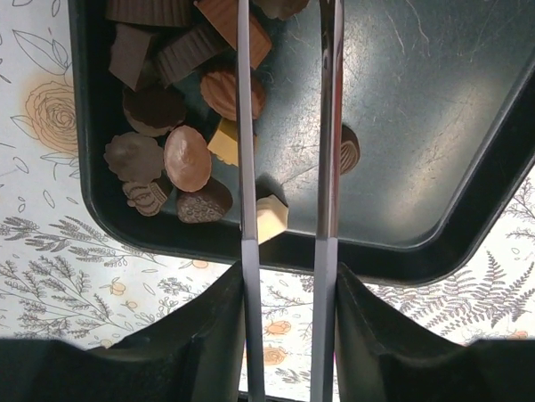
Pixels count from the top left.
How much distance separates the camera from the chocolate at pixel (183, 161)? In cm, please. Maybe 20.4 centimetres.
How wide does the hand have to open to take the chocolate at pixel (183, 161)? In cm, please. Approximately 2.5 centimetres.
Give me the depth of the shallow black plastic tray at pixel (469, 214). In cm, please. Roughly 24.8 centimetres from the viewpoint.
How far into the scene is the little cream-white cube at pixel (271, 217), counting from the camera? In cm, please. About 22.3 centimetres.
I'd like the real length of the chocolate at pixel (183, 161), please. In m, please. Probably 0.037 metres.
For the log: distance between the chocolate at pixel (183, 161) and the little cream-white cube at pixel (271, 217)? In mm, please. ~58 millimetres
